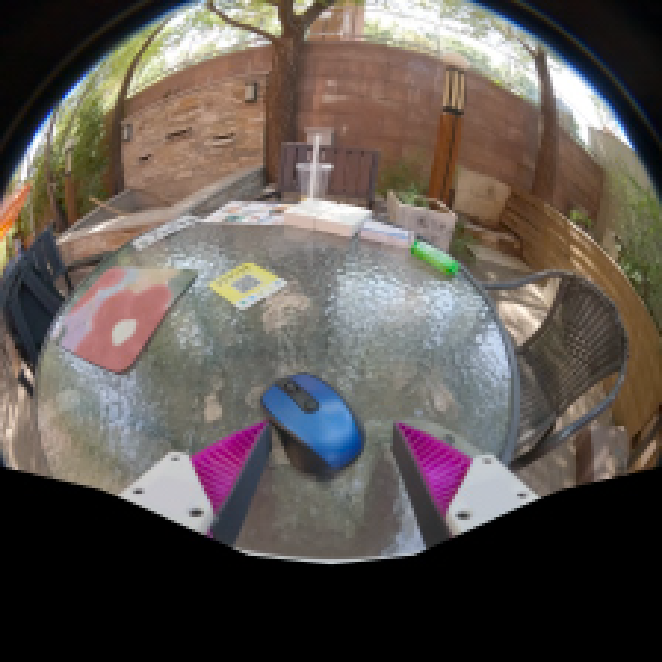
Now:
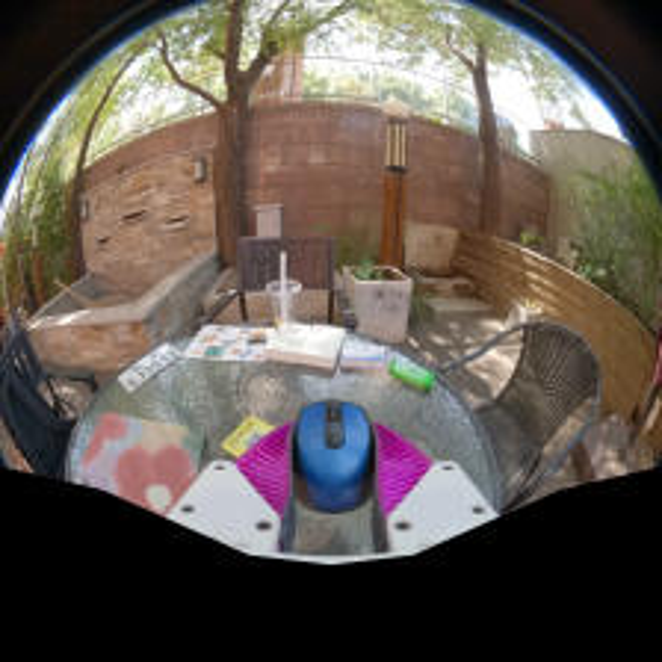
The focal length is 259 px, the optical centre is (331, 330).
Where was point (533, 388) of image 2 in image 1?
[560, 345]
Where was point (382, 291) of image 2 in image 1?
[424, 219]
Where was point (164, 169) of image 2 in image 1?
[213, 92]
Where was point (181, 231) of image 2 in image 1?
[228, 147]
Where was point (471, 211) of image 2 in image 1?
[526, 174]
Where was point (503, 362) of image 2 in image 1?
[533, 324]
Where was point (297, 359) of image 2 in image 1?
[314, 224]
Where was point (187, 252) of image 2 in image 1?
[232, 167]
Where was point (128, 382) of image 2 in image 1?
[140, 243]
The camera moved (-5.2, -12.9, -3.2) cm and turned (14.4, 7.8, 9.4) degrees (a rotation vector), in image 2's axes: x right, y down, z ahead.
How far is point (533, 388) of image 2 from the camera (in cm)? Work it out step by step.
In image 1: (560, 345)
Lens distortion: too large to triangulate
Depth by eye ≈ 75.5 cm
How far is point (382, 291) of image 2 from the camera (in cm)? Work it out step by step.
In image 1: (424, 219)
Lens distortion: too large to triangulate
Depth by eye ≈ 174.1 cm
